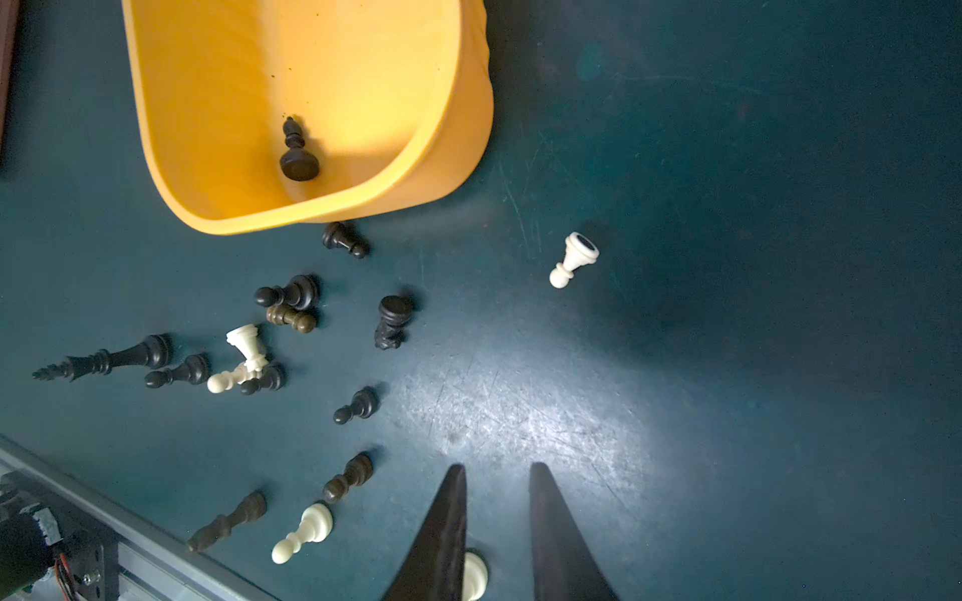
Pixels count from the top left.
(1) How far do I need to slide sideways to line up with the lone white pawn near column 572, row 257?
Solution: right by 38 mm
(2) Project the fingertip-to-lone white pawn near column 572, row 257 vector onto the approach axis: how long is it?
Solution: 83 mm
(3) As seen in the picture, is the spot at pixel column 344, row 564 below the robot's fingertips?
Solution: yes
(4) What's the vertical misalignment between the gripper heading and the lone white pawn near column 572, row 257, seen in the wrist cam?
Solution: up by 34 mm
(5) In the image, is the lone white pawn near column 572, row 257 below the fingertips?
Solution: no
